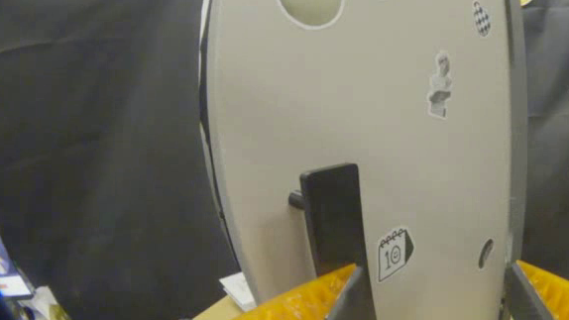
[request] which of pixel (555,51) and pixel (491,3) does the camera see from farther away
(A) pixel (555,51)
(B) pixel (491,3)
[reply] A
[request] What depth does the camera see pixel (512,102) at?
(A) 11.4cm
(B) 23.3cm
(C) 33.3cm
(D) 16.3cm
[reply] C
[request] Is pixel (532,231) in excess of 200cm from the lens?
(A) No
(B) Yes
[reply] A
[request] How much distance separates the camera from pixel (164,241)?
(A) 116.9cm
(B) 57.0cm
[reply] A
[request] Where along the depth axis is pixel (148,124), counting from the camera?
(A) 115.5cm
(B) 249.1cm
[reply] A
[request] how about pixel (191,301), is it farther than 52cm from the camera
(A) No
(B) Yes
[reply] B
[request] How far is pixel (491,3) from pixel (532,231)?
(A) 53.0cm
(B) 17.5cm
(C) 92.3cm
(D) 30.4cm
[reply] C
